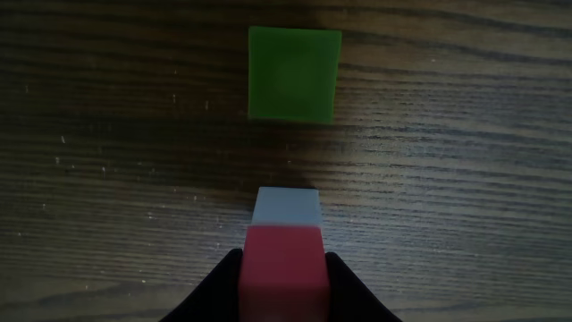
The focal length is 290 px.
So is the green cube at pixel (293, 73) closer to the fingertips, or the red cube at pixel (281, 279)? Answer in a sentence. The red cube, it's closer.
